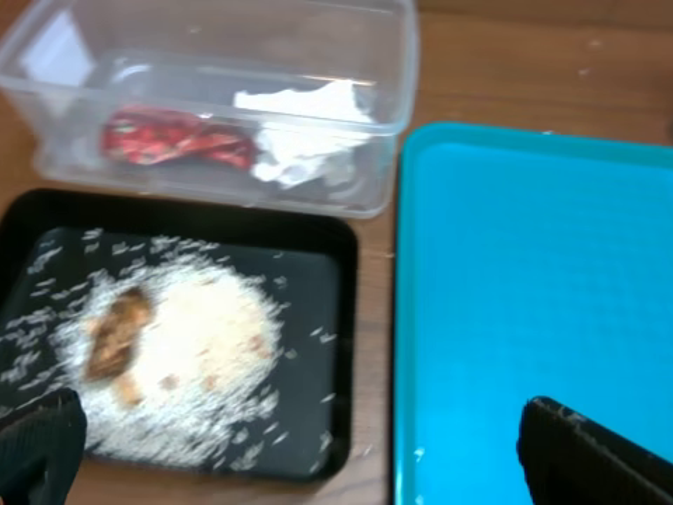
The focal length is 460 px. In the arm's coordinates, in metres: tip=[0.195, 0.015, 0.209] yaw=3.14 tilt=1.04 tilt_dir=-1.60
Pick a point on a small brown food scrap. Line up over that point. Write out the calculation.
Small brown food scrap: at (117, 327)
Going straight down, the gripper lands at: (285, 504)
Gap right in the picture ≈ -0.120 m
Gap up in the picture ≈ 0.105 m
Picture right, in the arm's axes = (cos(yaw), sin(yaw)) = (cos(3.14), sin(3.14)) = (-1.000, 0.002)
Picture up, in the arm's axes = (-sin(yaw), cos(yaw)) = (-0.002, -1.000)
Move = gap right × picture right + gap up × picture up = -0.120 × (-1.000, 0.002) + 0.105 × (-0.002, -1.000) = (0.120, -0.105) m
New position = tip + move = (0.195, 0.015) + (0.120, -0.105) = (0.315, -0.090) m
Distance to move = √(0.120² + (-0.105)²) = 0.159 m
Lined up before the move (within 0.02 m)? 0.159 ≥ 0.02, so no
